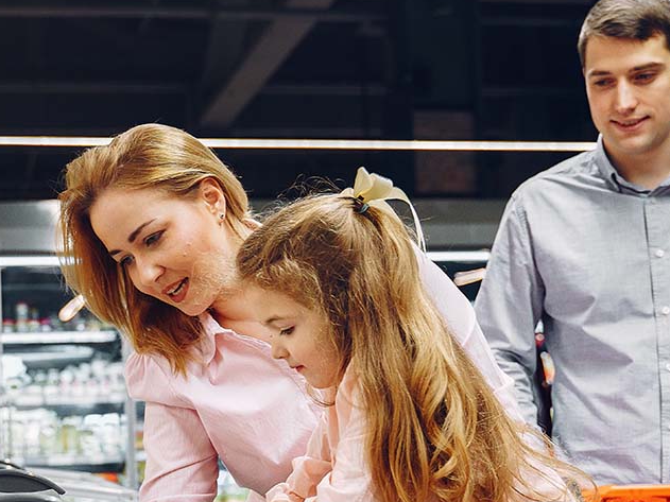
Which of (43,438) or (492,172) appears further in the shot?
(492,172)

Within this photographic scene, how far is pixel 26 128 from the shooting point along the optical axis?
10555 mm

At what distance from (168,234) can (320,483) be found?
0.51 metres

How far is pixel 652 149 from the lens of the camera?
7.19ft

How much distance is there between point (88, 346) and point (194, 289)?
571 centimetres

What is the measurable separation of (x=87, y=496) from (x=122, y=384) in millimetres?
4382

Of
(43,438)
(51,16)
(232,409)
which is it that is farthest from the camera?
(51,16)

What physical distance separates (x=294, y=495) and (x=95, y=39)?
9.02 metres

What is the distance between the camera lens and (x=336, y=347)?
1.60 metres

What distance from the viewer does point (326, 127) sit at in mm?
11681

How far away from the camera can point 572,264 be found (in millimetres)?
2225

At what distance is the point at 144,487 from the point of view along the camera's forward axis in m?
1.89

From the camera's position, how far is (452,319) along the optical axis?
5.49ft

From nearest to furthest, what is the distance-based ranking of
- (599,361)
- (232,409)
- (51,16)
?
(232,409)
(599,361)
(51,16)

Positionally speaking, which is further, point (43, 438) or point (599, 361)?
point (43, 438)

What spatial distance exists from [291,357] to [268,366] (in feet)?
1.01

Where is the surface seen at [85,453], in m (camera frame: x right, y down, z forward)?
(-1.49, 1.21, 7.24)

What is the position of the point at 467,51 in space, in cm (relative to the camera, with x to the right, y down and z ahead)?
(96, -144, 880)

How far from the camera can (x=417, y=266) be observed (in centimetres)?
164

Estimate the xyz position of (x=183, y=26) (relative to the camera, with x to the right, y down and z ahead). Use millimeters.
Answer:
(-1305, -1934, 10493)

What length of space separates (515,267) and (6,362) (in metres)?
5.43

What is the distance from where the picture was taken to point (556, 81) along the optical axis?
11.4 m

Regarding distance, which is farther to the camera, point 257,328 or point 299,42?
point 299,42
